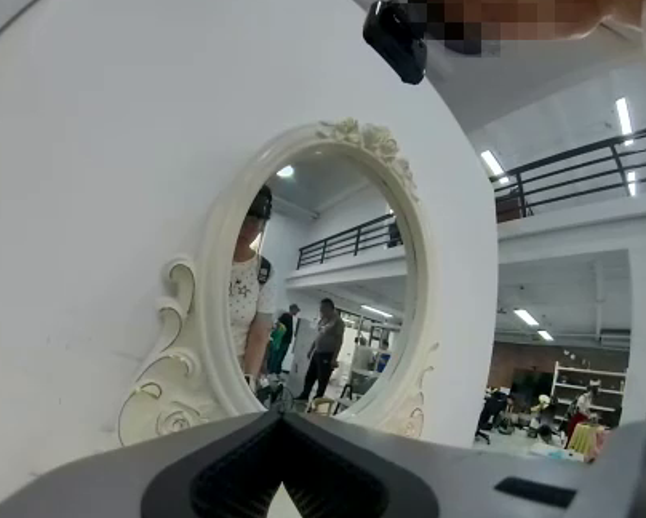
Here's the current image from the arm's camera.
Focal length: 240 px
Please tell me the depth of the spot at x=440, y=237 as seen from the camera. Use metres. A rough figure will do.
About 0.70 m.
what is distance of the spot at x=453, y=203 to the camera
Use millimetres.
About 810 mm.
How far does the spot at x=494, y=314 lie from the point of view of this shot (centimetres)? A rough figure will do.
About 97 cm.
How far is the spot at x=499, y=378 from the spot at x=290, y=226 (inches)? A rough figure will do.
About 314 in.
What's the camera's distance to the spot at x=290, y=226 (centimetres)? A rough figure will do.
About 45 cm.
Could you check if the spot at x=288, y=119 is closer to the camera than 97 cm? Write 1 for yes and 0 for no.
1
